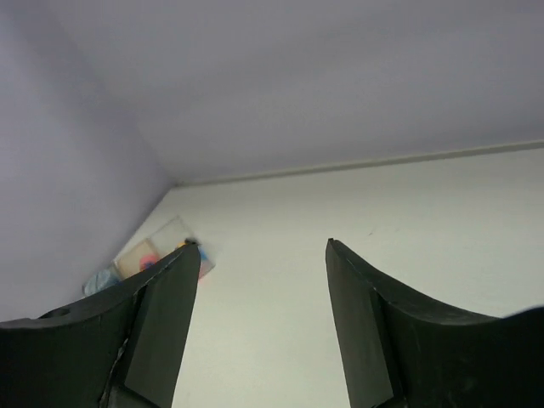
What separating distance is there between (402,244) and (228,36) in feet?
1.718

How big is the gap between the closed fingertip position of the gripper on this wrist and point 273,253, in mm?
494

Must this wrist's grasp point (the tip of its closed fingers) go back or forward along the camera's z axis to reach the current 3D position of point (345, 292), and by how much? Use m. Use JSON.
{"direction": "back", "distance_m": 0.038}

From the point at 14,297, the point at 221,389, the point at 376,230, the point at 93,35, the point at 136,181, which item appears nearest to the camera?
the point at 221,389

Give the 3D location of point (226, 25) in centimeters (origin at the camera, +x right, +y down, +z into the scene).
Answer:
(-9.4, -35.9, 66.3)

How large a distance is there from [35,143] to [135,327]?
0.837m

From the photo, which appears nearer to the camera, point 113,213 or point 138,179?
point 113,213

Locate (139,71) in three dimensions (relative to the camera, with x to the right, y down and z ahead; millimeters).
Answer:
(-330, -332, 822)

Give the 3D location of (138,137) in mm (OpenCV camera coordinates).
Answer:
(-389, -199, 965)

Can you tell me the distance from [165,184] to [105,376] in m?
1.020

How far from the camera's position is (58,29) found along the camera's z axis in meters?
0.793

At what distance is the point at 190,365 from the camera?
20.59 inches

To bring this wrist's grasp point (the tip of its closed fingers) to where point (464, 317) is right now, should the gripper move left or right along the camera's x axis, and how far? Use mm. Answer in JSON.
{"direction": "right", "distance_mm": 43}

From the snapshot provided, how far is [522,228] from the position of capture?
46.7 centimetres

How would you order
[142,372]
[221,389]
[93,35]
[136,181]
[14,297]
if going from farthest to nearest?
[136,181] > [93,35] > [14,297] > [221,389] > [142,372]

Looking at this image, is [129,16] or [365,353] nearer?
[365,353]

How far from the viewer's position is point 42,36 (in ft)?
2.503

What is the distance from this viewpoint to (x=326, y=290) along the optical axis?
525mm

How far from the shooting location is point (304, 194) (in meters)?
0.740

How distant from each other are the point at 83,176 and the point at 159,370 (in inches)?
33.71

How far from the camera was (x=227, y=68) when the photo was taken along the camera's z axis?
731 millimetres

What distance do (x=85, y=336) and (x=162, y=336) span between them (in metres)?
0.043

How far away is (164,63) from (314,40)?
368 millimetres

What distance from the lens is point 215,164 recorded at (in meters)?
0.967

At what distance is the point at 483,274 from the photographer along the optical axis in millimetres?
439

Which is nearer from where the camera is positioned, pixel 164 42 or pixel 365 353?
pixel 365 353

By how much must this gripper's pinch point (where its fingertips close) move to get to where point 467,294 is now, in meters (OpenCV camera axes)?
(0.255, 0.094, 0.280)
